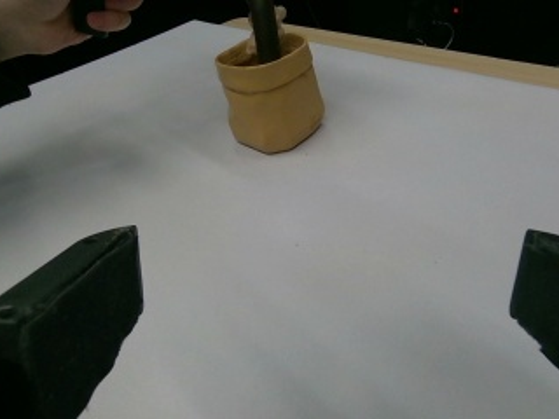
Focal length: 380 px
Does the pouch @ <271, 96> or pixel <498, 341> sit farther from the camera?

the pouch @ <271, 96>

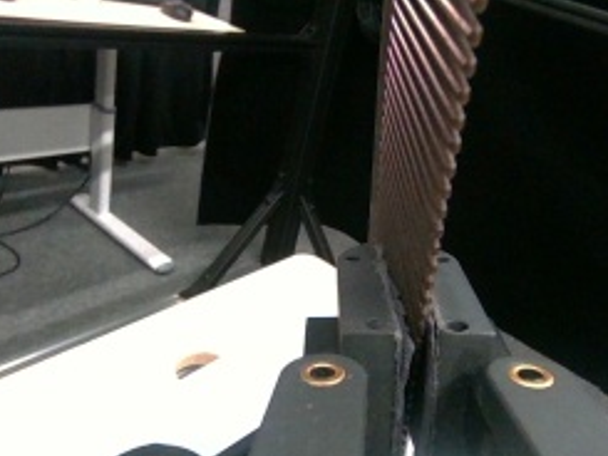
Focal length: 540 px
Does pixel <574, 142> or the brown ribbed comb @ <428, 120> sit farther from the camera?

pixel <574, 142>

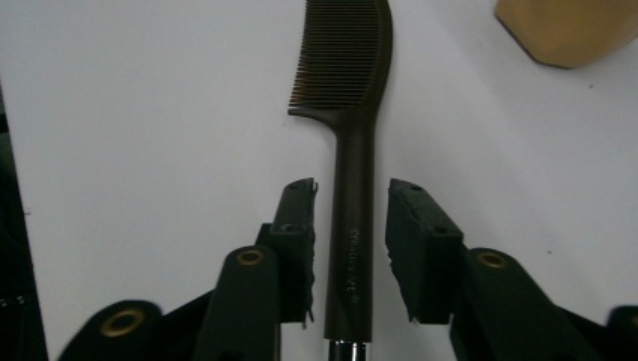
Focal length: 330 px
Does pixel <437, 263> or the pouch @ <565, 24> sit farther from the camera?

the pouch @ <565, 24>

